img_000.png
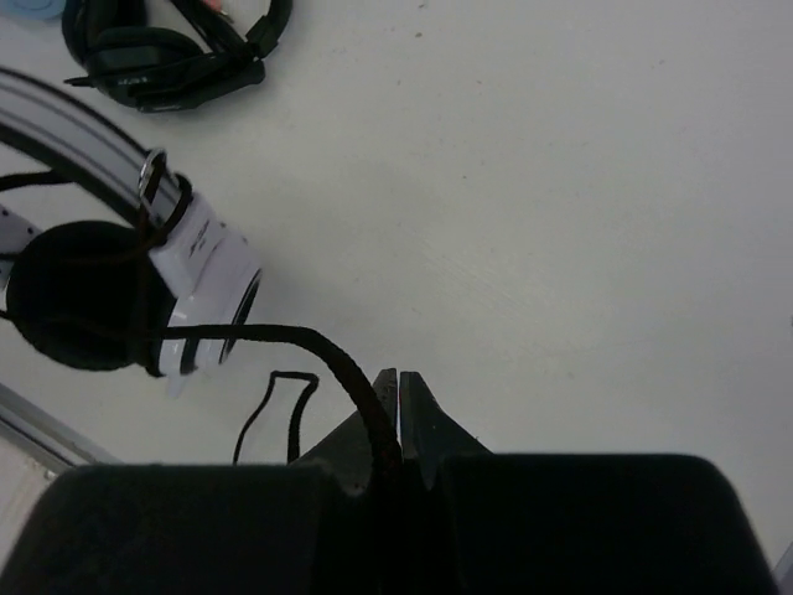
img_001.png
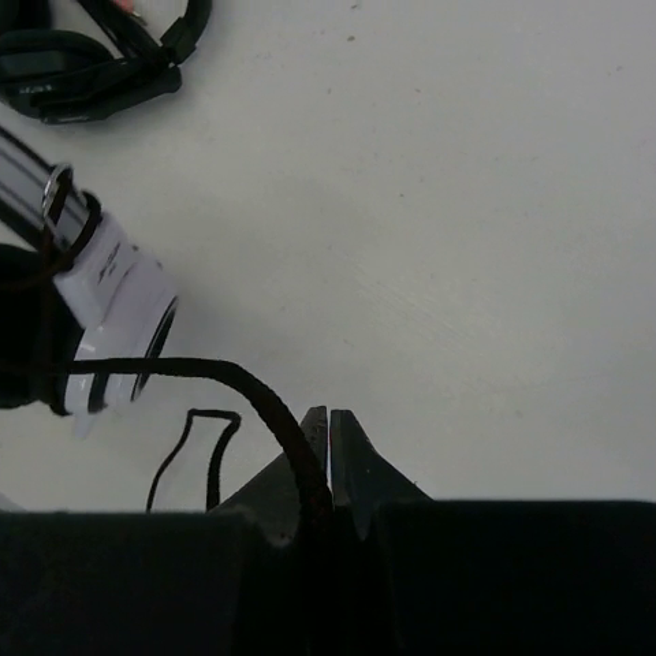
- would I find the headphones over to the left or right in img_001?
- Left.
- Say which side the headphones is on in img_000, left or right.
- Left.
